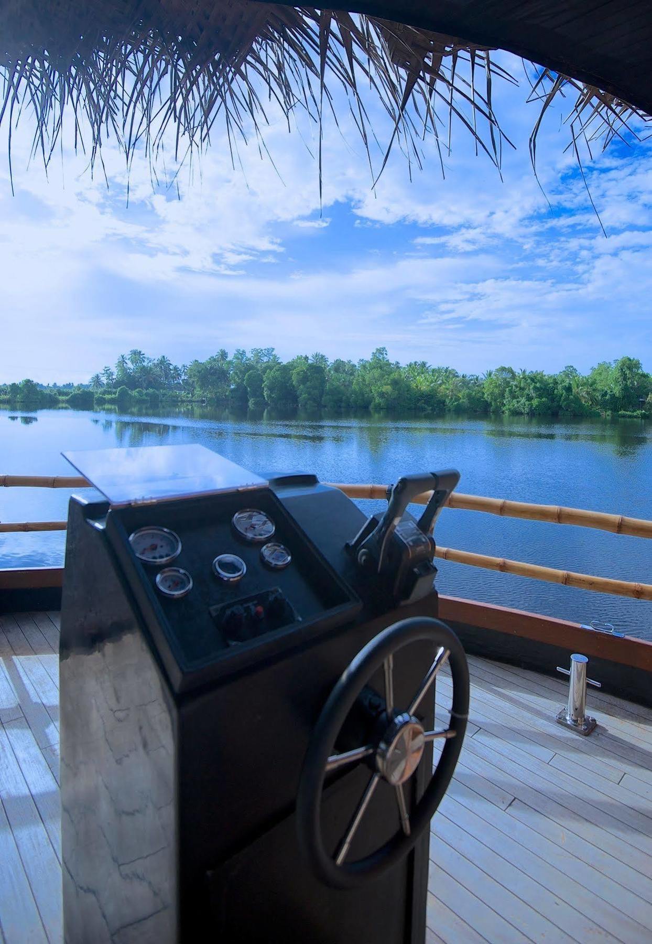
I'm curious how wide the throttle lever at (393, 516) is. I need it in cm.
9.6 cm
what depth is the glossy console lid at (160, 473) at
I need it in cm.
107.9 cm
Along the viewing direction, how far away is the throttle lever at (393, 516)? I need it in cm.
97.3 cm
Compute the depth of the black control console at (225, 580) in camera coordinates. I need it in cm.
91.8 cm
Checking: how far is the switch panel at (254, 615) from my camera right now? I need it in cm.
88.1 cm
